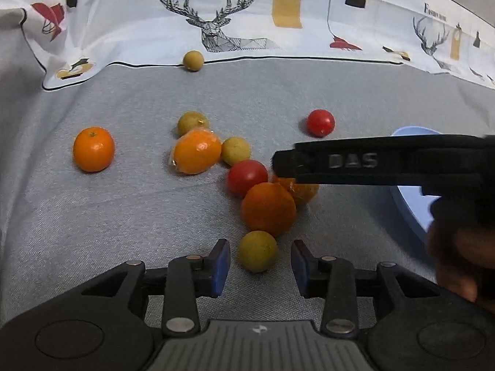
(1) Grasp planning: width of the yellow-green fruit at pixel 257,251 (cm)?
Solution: 2.6
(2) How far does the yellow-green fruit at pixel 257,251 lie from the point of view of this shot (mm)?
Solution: 170
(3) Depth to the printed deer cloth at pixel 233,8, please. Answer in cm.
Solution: 42.7
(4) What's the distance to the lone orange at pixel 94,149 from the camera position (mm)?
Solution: 186
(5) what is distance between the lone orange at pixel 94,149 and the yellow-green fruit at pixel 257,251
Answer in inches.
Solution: 5.9
